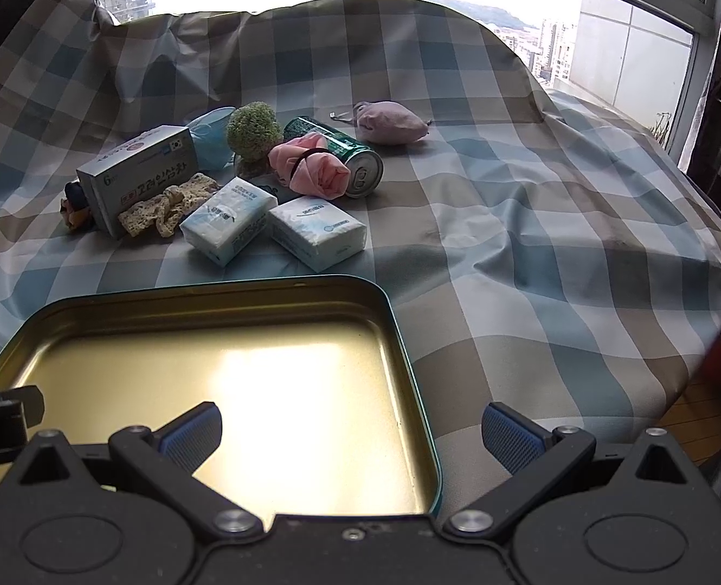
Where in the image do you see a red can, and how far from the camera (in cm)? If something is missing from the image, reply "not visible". not visible
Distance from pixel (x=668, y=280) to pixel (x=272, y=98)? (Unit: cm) 64.9
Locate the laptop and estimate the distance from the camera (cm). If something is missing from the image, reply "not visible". not visible
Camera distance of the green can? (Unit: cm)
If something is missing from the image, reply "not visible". 39.2
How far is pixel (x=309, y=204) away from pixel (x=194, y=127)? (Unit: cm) 20.8
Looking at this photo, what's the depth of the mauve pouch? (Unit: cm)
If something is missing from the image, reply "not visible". 48.6
